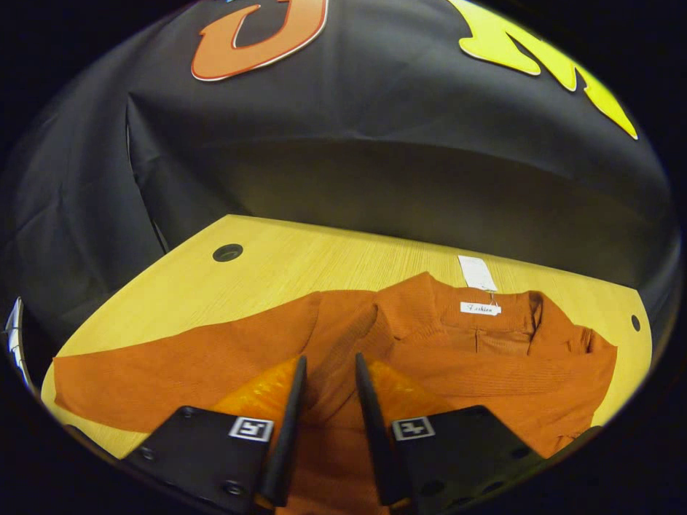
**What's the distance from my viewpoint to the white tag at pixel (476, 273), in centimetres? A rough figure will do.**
32

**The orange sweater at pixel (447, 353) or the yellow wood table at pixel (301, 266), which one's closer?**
orange sweater

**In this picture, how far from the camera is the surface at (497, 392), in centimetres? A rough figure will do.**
15

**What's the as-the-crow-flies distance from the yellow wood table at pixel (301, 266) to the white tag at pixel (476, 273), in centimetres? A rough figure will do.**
27

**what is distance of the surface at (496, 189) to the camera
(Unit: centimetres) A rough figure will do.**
26

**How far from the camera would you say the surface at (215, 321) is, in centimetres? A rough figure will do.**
24

